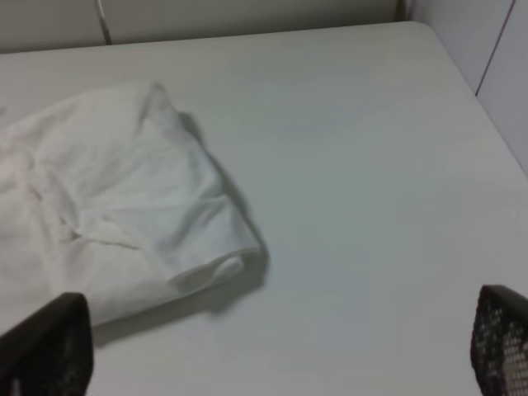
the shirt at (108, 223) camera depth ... 17.6 inches
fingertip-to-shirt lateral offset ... 5.2 inches to the left
